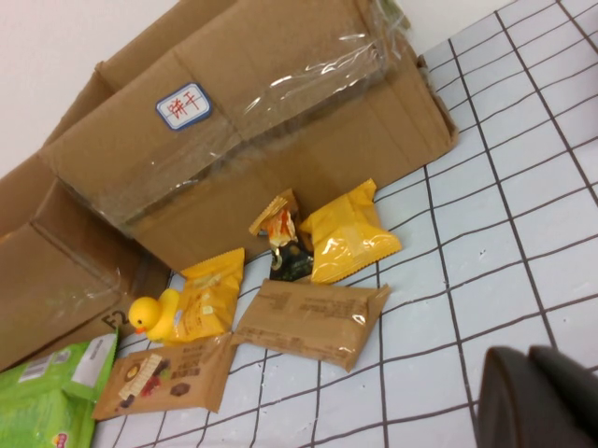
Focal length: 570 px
[request] nearer the camera? the point at (376, 223) or the point at (469, 38)
(a) the point at (469, 38)
(b) the point at (376, 223)
[reply] b
[request] From this vantage point, how far off is the point at (98, 267)?
(a) 75.3 centimeters
(b) 50.0 centimeters
(c) 113.2 centimeters
[reply] b
[request] is the point at (81, 424) closer than 26 centimeters to the camera
(a) Yes
(b) No
[reply] b
[request] between the point at (503, 432) and the point at (103, 15) which is further from camera
(a) the point at (103, 15)
(b) the point at (503, 432)
[reply] a
[request] What's the depth to the point at (346, 275)?
(a) 11.0 centimeters
(b) 42.1 centimeters
(c) 21.5 centimeters
(d) 5.6 centimeters
[reply] b
[request] Q: distance between the point at (346, 275) and the point at (103, 15)?
(a) 27.1 centimeters
(b) 56.8 centimeters
(c) 82.2 centimeters
(d) 39.2 centimeters
[reply] d
